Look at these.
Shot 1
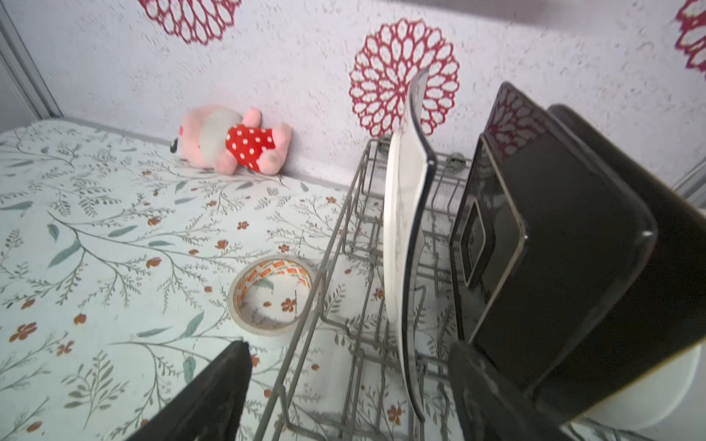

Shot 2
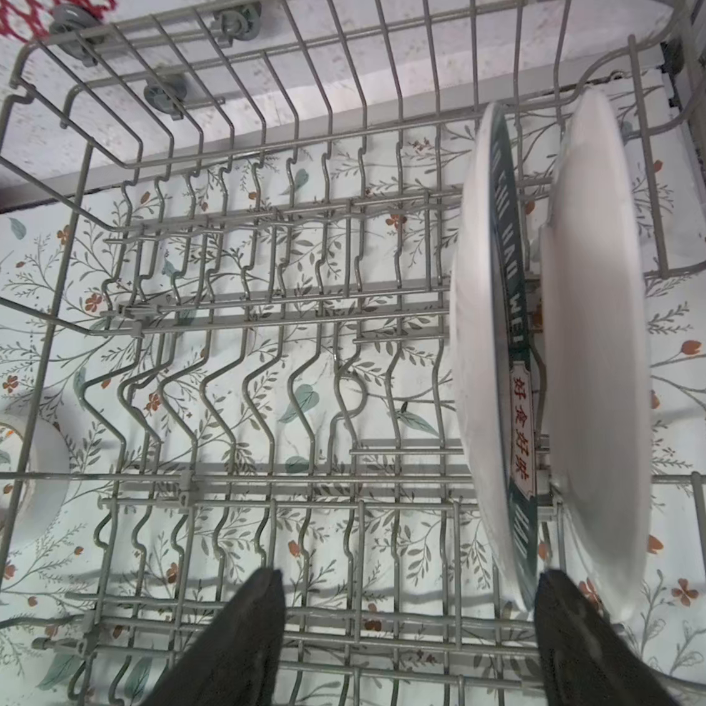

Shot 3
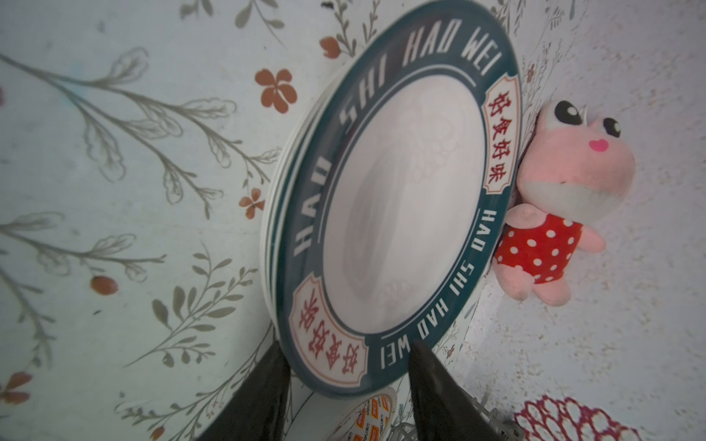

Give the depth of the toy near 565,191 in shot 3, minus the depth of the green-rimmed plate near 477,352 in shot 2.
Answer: 0.145m.
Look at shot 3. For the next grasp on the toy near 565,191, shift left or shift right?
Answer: Right.
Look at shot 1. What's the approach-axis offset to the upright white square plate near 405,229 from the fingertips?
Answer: About 0.027m.
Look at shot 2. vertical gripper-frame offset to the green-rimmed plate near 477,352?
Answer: 0.042m up.
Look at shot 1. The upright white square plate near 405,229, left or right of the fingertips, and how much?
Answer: 0.024m right.
